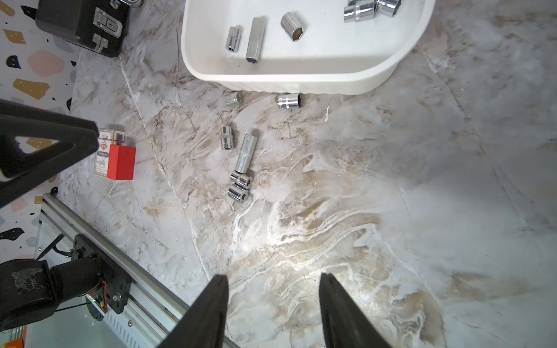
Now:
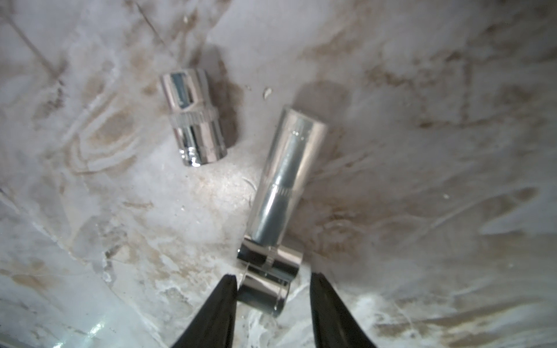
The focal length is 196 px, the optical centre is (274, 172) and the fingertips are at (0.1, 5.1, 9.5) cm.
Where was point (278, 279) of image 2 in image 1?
[242, 186]
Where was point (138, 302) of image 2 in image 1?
[193, 219]
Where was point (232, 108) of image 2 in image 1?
[237, 137]
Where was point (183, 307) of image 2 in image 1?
[210, 219]
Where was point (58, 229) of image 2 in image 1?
[175, 183]
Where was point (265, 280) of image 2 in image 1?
[236, 186]
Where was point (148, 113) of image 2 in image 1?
[215, 139]
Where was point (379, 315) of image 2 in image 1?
[280, 214]
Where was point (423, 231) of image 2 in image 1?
[288, 172]
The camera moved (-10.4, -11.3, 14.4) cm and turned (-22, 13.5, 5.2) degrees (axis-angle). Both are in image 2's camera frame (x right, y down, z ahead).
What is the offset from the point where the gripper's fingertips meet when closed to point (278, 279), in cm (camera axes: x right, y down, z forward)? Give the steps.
In image 1: (242, 186)
Lens distortion: small
With the camera's turn undone = (242, 186) rotated by (22, -13.5, -5.2) degrees = (186, 112)
Parallax in y = 112 - 279 = -167 px
Pixels from centre = 112 - 172 = -60 px
Depth = (focal length × move down - pixels from centre × move ahead) / parallax = (196 × (-11.3) - (-60) × 14.4) / (-167) = (-2214.8 - (-864)) / (-167) = -1350.8 / (-167) = 8.1 cm
Right of the camera ≈ 0.2 cm
Down from the camera ≈ 4.1 cm
Offset = (right, down, depth) - fingertips = (0.2, 4.1, 8.1) - (0.1, 5.1, 9.5) = (0.1, -1.0, -1.4) cm
Would the fingertips close on that exact spot? maybe
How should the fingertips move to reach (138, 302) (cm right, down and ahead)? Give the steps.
In image 1: (193, 219)
Lens distortion: small
With the camera's turn undone = (193, 219) rotated by (22, -13.5, -5.2) degrees = (137, 154)
Parallax in y = 154 - 302 = -148 px
Pixels from centre = 154 - 172 = -18 px
Depth = (focal length × move down - pixels from centre × move ahead) / parallax = (196 × (-11.3) - (-18) × 14.4) / (-148) = (-2214.8 - (-259.2)) / (-148) = -1955.6 / (-148) = 13.2 cm
Right of the camera ≈ -9.2 cm
Down from the camera ≈ 8.2 cm
Offset = (right, down, depth) - fingertips = (-9.2, 8.2, 13.2) - (0.1, 5.1, 9.5) = (-9.3, 3.1, 3.7) cm
Would the fingertips close on that exact spot? no
